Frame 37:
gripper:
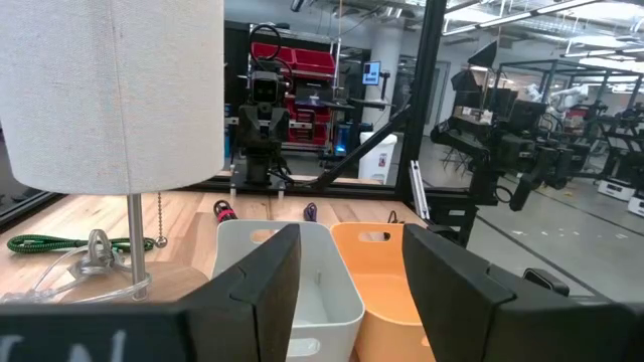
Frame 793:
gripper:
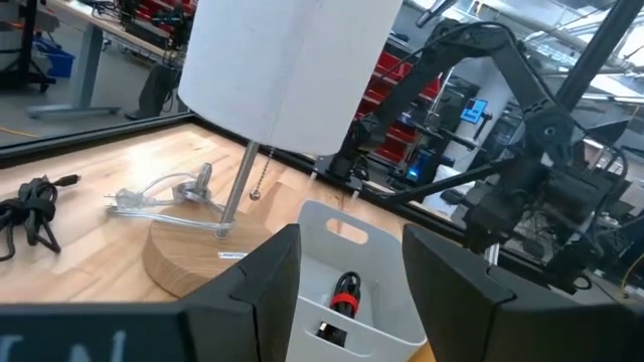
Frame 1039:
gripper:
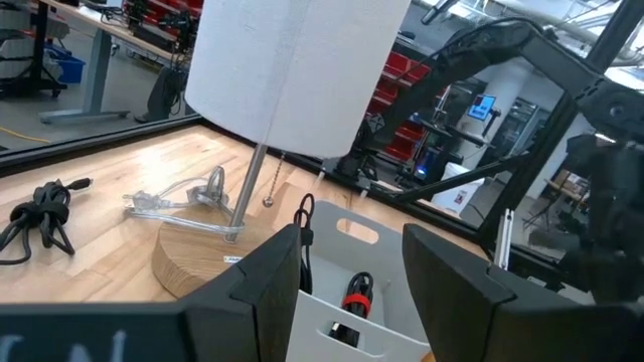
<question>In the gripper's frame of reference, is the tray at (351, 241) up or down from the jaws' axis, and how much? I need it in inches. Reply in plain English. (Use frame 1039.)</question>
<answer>According to the wrist camera, the tray at (351, 241) sits relative to the claw's center line at 6.9 inches down.</answer>
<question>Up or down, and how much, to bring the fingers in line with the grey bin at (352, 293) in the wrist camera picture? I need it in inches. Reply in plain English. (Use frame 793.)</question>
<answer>On the wrist cam picture, the grey bin at (352, 293) is away from where the fingers aim, vertically, by 7.5 inches down.</answer>
